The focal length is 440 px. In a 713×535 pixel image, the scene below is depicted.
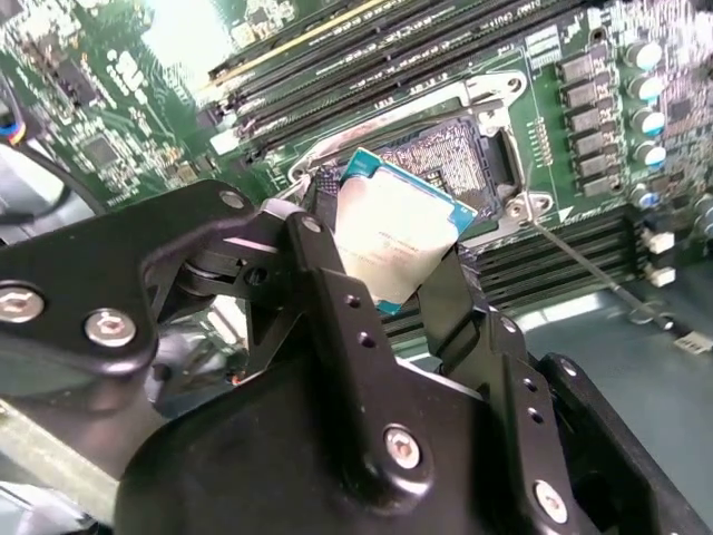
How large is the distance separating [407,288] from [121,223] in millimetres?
103

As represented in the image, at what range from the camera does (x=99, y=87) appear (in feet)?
0.57

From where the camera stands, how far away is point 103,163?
7.59 inches

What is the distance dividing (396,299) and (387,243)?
25mm

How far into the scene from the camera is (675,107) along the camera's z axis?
0.564ft

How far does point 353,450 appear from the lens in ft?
0.20

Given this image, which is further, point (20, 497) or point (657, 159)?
point (20, 497)

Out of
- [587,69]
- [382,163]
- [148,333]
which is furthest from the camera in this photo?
[587,69]

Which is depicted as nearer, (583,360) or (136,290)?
(136,290)

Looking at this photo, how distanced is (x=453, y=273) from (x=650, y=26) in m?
0.12

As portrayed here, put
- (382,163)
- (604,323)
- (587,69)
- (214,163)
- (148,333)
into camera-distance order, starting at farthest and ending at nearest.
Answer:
(604,323) → (214,163) → (587,69) → (382,163) → (148,333)

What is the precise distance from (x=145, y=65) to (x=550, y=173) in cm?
17.1

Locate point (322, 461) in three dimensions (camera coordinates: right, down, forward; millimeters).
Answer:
(-4, 28, 62)

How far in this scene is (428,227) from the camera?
14.6cm

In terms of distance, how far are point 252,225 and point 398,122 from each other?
95mm

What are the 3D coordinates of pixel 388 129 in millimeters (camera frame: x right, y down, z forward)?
(14, -55, 179)

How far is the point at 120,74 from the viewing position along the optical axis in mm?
171

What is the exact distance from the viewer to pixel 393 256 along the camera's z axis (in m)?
0.15

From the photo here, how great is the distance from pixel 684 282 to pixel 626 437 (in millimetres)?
156

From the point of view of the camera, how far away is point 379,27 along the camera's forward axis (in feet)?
0.51

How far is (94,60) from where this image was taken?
0.17m

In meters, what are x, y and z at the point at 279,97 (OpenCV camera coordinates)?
(-0.029, -0.065, 0.171)

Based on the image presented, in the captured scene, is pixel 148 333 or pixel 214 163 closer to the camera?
pixel 148 333
